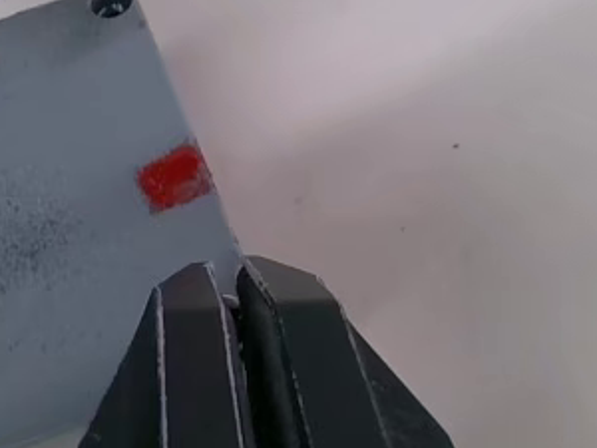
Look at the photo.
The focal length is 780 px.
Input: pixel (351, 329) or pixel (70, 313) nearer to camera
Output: Pixel (351, 329).
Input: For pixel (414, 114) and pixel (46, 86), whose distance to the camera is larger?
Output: Pixel (414, 114).
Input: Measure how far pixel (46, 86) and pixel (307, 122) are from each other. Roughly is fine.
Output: 77 millimetres.
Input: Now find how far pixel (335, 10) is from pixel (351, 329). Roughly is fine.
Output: 144 millimetres.
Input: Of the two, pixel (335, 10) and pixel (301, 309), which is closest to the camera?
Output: Pixel (301, 309).
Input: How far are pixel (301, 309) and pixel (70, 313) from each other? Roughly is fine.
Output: 42 millimetres.
